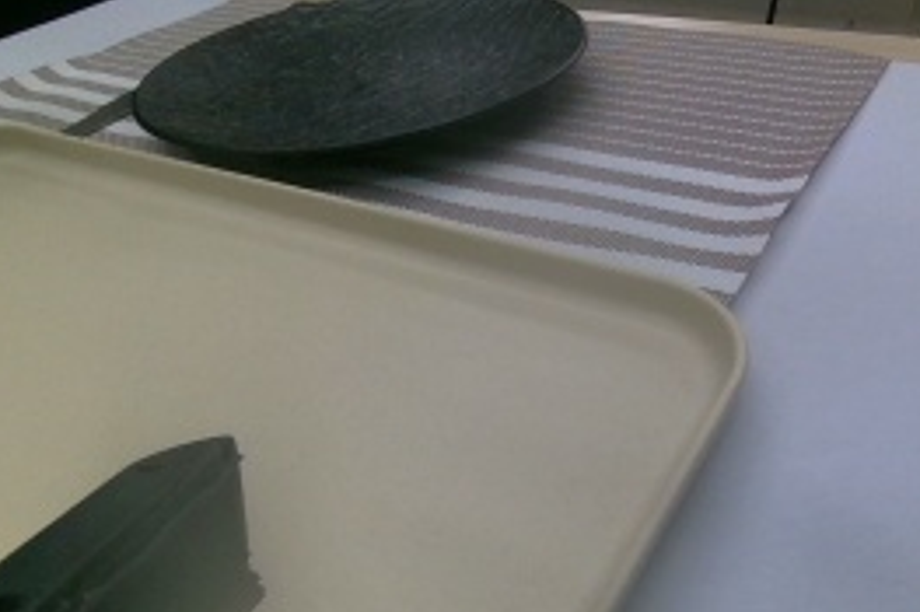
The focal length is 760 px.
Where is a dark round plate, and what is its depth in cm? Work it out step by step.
Pixel: (351, 75)
Endpoints: (133, 100), (580, 44)
Size in pixels = sqrt((580 - 133)^2 + (100 - 44)^2) = 450 px
True size ≈ 19.8 cm
Distance = focal length * true size / size in pixels = 760 * 19.8 / 450 = 33.4 cm
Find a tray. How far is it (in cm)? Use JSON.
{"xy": [71, 302], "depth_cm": 25.1}
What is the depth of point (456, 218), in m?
0.269
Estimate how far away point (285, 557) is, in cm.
17.4
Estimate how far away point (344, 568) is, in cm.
17.1
